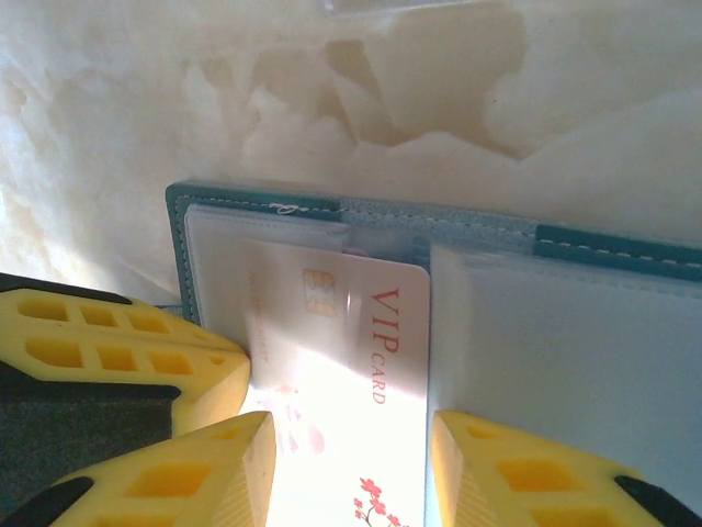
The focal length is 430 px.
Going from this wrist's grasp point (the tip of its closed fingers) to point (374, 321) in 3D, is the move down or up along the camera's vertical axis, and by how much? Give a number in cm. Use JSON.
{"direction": "up", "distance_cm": 2.3}

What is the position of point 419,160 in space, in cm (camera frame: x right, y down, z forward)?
(1.4, -2.2, 8.9)

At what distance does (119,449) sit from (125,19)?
10.8 cm

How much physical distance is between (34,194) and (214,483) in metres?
0.160

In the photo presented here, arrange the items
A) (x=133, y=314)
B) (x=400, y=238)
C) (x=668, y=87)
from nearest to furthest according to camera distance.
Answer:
1. (x=668, y=87)
2. (x=400, y=238)
3. (x=133, y=314)

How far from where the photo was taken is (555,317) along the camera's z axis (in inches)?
3.31

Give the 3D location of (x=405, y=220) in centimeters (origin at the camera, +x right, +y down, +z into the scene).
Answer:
(1.2, -1.0, 9.3)

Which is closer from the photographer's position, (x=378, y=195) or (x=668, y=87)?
(x=668, y=87)

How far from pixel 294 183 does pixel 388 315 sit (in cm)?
3.9

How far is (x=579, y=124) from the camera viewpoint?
73 millimetres

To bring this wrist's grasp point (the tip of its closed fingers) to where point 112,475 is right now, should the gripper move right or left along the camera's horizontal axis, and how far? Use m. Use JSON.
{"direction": "left", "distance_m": 0.037}

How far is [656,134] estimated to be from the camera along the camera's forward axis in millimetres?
69

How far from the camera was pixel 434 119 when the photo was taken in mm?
84

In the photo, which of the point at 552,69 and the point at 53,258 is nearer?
the point at 552,69

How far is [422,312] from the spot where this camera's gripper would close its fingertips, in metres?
0.030

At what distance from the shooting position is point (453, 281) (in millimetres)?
91

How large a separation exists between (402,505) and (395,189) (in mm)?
83

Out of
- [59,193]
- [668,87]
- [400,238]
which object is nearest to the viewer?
[668,87]

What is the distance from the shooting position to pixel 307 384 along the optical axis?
117mm

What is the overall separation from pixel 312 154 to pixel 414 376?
0.057m

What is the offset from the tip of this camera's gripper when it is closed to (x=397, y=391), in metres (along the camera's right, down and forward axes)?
(0.011, -0.006, 0.010)

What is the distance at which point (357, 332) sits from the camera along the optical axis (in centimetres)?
10.4

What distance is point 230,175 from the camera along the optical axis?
11.5 centimetres

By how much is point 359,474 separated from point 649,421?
7.2 cm

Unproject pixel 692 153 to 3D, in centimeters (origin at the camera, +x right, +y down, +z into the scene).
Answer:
(5.4, -1.8, 6.7)

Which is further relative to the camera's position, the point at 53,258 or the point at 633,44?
the point at 53,258

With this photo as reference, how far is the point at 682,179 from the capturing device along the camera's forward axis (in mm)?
69
